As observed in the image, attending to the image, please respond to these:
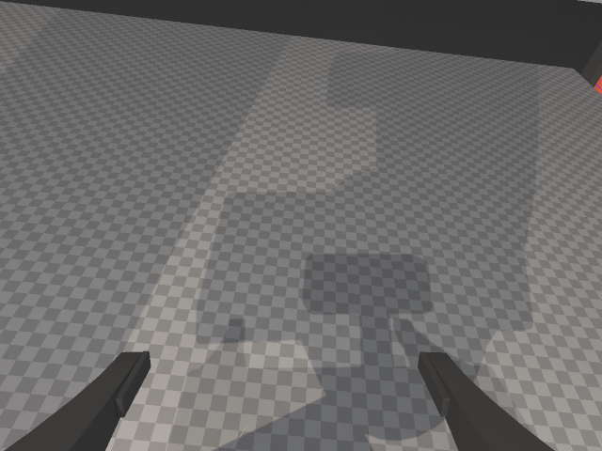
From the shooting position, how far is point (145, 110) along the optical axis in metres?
0.43

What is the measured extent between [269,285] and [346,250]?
7.0cm

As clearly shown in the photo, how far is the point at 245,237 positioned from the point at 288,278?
5.2 centimetres

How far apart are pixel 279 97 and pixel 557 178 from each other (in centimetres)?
32.2

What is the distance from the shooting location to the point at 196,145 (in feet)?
1.29

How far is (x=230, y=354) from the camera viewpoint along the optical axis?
0.24m

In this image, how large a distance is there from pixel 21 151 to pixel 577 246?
504 millimetres

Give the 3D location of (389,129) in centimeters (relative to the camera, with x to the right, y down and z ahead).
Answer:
(10.2, -11.1, 45.0)

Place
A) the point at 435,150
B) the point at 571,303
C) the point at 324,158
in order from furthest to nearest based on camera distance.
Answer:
the point at 435,150 > the point at 324,158 > the point at 571,303

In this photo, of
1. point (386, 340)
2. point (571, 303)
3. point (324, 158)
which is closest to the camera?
point (386, 340)

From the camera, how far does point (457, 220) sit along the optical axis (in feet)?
1.14

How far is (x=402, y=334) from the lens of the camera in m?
0.26

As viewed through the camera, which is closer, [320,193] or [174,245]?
[174,245]

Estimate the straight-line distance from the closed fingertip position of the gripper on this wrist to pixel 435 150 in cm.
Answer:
36.0

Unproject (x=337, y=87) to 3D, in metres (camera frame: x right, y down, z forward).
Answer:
(0.048, -0.181, 0.513)

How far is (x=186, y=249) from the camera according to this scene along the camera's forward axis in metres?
0.29

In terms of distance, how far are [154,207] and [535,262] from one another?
1.038ft

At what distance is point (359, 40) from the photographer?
8.146ft

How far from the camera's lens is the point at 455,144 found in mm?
439

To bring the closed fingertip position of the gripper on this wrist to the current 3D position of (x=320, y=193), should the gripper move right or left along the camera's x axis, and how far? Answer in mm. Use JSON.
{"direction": "right", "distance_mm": 23}

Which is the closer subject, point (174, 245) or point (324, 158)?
point (174, 245)

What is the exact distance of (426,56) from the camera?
2.039ft

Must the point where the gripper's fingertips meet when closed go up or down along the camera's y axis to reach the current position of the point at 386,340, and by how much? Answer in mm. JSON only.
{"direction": "down", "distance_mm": 33}

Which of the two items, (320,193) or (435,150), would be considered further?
(435,150)

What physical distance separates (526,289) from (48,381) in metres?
0.33

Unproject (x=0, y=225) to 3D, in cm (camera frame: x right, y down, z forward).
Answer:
(-22.7, 0.0, 29.5)

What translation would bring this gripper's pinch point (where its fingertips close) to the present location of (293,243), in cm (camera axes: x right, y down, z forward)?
(-0.1, -2.8, 18.5)
